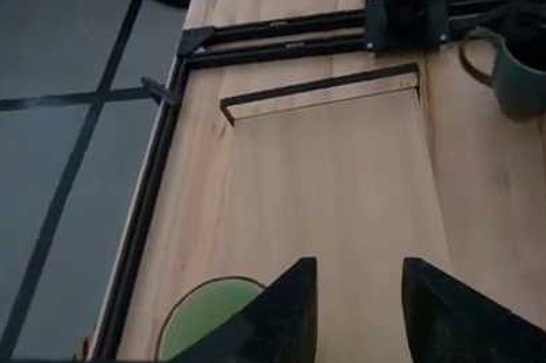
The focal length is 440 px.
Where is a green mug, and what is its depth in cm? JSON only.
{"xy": [221, 296], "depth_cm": 28.4}
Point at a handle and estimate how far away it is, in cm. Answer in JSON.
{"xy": [479, 34], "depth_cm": 64.0}
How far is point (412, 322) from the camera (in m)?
0.096
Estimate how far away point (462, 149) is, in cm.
57.3
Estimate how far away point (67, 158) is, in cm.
184.6
